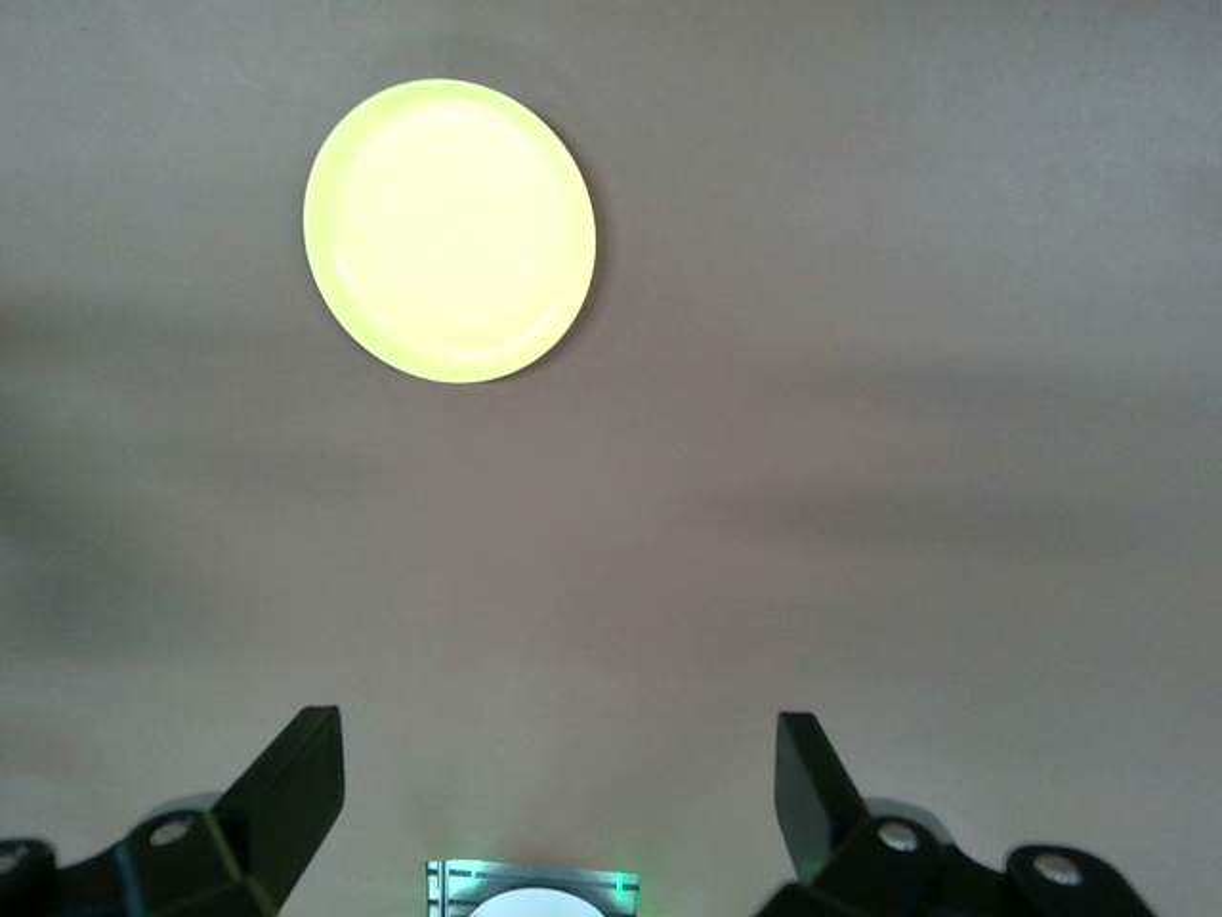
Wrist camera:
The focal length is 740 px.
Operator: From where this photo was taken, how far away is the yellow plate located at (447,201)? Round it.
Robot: About 47cm.
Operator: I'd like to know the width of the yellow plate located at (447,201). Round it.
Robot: roughly 19cm
